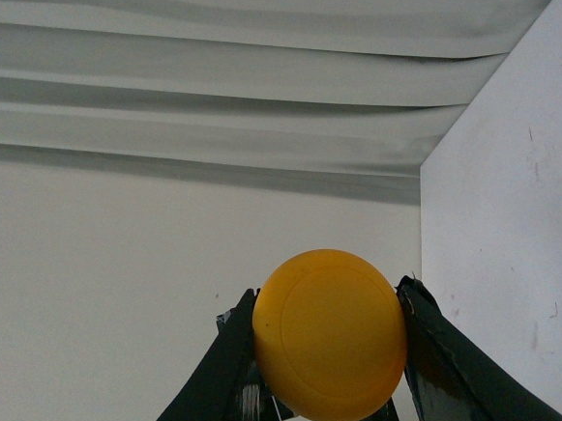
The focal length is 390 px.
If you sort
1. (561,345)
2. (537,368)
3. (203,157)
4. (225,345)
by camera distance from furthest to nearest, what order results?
(203,157) > (537,368) > (561,345) > (225,345)

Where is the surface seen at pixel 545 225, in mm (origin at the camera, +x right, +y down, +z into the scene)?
(294, 17, 425)

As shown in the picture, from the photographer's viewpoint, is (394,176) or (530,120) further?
(394,176)

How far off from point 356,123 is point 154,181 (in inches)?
17.43

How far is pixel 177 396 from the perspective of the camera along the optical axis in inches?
2.55

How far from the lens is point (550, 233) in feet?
1.360

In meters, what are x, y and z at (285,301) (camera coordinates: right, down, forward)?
(0.001, 0.020, 0.084)

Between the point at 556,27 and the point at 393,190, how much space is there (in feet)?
1.549

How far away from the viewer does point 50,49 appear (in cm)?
51.2

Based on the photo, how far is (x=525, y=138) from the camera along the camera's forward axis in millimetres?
472

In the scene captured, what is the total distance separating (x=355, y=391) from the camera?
0.079 metres

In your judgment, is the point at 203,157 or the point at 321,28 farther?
the point at 203,157

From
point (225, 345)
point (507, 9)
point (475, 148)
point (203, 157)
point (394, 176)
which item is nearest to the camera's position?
point (225, 345)

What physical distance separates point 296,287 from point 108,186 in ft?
2.709

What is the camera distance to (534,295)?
43.4 cm

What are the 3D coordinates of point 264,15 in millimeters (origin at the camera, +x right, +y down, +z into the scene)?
(-19, -229, 449)

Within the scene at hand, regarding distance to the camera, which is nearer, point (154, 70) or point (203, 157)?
point (154, 70)

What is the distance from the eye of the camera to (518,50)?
491mm

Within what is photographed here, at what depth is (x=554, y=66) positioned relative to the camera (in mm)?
423

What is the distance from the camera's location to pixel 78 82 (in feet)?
1.865

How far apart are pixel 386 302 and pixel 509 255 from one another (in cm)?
48.6

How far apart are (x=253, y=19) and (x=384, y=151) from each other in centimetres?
43.1
